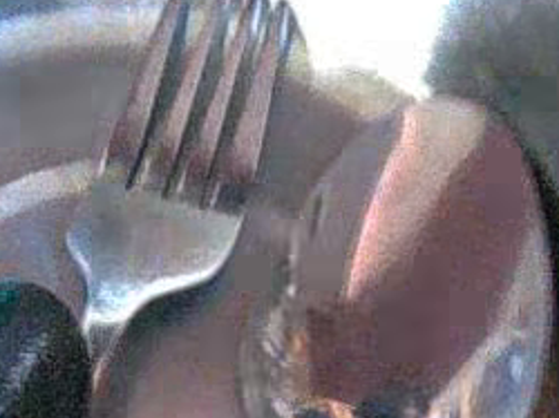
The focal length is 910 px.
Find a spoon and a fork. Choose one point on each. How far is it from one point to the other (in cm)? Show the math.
Spoon: at (392, 361), depth: about 11.8 cm
Fork: at (155, 226), depth: about 13.2 cm
Difference in the image plane: about 3.8 cm
Depth difference = 13.2 - 11.8 = 1.4 cm
Distance = sqrt(difference in the image plane^2 + depth difference^2) = sqrt(3.8^2 + 1.4^2) = 4.0 cm
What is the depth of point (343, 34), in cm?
14.1
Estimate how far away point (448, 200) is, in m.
0.126
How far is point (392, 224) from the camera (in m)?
0.124
